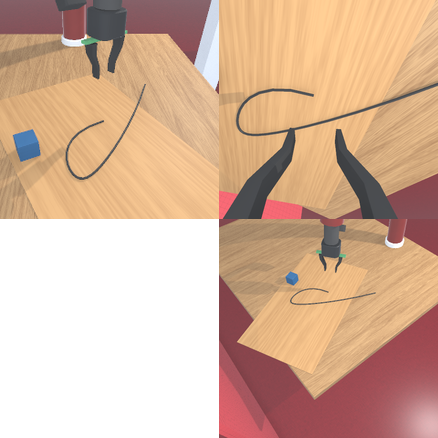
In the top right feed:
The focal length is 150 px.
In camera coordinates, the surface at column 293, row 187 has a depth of 38.3 cm.
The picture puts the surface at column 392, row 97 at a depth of 24.5 cm.
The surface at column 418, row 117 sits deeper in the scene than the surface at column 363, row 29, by 7.5 cm.
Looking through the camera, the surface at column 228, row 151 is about 31.3 cm away.
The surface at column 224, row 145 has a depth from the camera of 30.2 cm.
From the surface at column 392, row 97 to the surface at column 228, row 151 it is 34.4 cm.
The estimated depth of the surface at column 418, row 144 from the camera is 30.0 cm.
